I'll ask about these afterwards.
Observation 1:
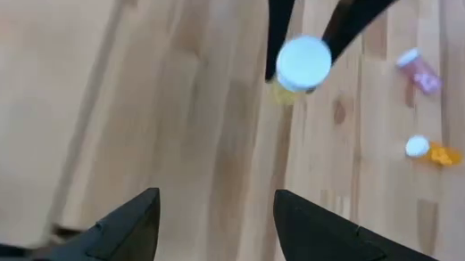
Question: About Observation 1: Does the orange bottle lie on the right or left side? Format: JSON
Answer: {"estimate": "right"}

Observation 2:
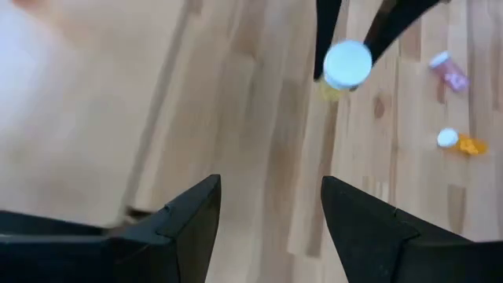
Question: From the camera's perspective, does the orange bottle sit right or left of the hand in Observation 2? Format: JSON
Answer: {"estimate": "right"}

